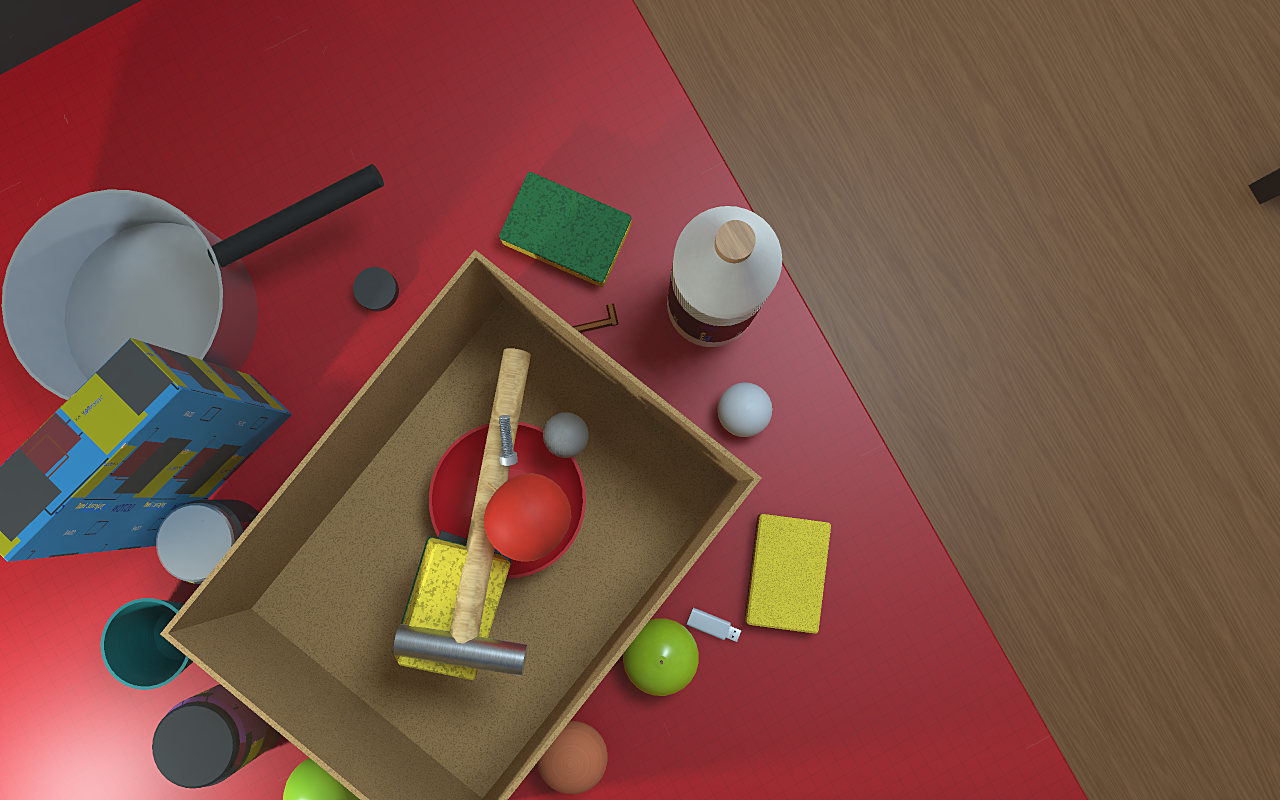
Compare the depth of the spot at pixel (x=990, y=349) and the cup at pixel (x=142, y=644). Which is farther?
Depth comparison of the spot at pixel (x=990, y=349) and the cup at pixel (x=142, y=644): the farther is the spot at pixel (x=990, y=349).

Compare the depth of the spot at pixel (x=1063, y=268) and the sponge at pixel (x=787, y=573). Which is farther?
Depth comparison of the spot at pixel (x=1063, y=268) and the sponge at pixel (x=787, y=573): the farther is the spot at pixel (x=1063, y=268).

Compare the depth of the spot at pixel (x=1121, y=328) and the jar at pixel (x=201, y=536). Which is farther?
Depth comparison of the spot at pixel (x=1121, y=328) and the jar at pixel (x=201, y=536): the farther is the spot at pixel (x=1121, y=328).

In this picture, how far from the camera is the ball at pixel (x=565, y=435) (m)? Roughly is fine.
The distance between the lens and the ball at pixel (x=565, y=435) is 1.1 meters.

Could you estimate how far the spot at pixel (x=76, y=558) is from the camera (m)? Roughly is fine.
Measured from the camera, the spot at pixel (x=76, y=558) is 1.2 meters away.

